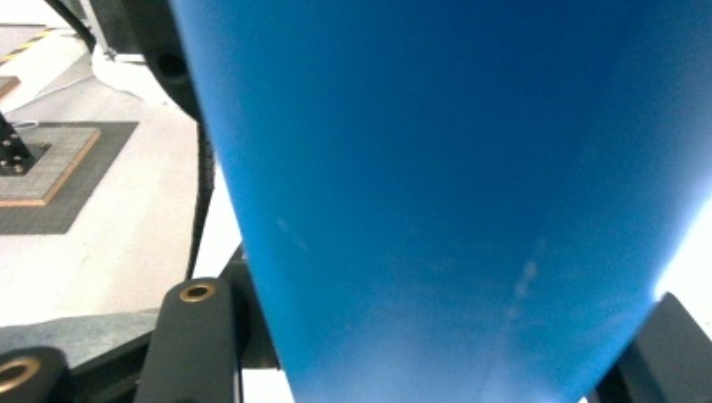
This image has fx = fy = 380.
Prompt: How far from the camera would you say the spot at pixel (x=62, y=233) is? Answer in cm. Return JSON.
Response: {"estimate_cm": 108.3}

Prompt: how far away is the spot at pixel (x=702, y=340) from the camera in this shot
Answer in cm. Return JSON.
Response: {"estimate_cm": 6.5}

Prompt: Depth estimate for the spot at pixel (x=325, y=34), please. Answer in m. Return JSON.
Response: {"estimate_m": 0.035}

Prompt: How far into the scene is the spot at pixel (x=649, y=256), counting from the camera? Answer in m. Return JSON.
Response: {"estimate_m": 0.049}

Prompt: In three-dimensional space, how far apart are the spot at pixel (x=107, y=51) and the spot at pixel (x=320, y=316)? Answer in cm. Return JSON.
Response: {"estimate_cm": 200.1}

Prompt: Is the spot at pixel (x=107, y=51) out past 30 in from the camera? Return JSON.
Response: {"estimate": true}

